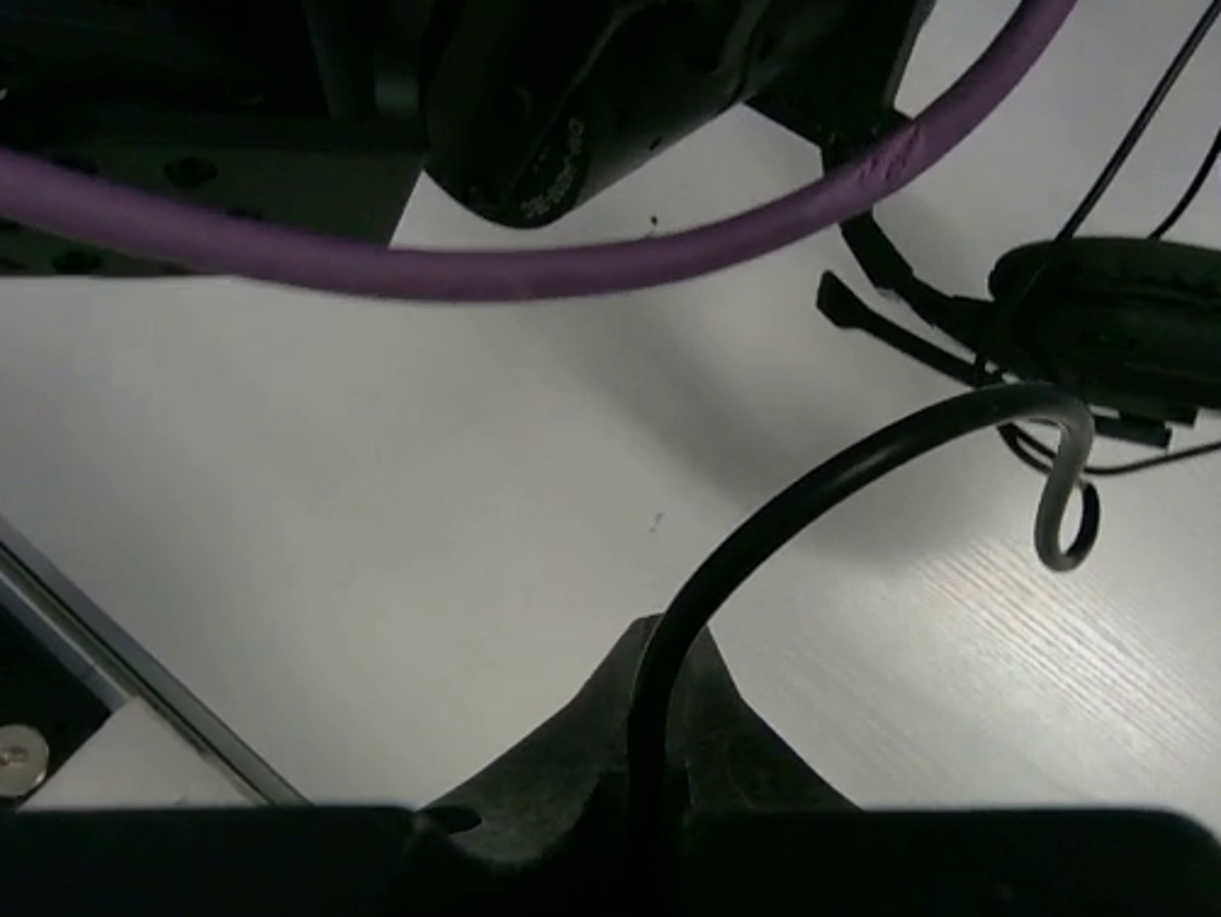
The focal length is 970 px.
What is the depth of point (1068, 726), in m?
0.42
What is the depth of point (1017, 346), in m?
0.27
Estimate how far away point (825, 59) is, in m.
0.23
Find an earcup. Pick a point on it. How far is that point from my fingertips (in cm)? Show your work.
Where the fingertips would meet: pixel (669, 635), depth ≈ 14.9 cm
Earcup: pixel (1149, 327), depth ≈ 25.0 cm
Ahead = object depth - fingertip depth = 25.0 - 14.9 = 10.1 cm
Right of the fingertips ≈ 12.2 cm
Down from the fingertips ≈ -6.7 cm
Total distance = sqrt(ahead^2 + right^2 + down^2) = sqrt(10.1^2 + 12.2^2 + (-6.7)^2) = 17.2 cm
